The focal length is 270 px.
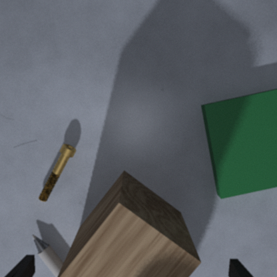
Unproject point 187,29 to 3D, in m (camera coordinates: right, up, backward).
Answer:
(0.031, 0.068, -0.167)

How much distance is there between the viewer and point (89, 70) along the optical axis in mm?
170

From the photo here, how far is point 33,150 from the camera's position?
17.7 cm

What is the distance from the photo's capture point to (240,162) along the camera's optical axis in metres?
0.17

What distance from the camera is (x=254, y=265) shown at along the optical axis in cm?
19.0

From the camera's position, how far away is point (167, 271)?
127 mm

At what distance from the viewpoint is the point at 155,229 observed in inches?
4.88

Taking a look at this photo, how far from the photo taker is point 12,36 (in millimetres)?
167

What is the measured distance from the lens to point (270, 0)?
16.6 centimetres

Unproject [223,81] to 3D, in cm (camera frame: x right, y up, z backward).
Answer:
(5.5, 3.7, -17.2)

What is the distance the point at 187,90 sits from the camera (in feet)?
0.57

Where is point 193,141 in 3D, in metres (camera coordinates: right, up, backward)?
(0.037, -0.002, -0.177)
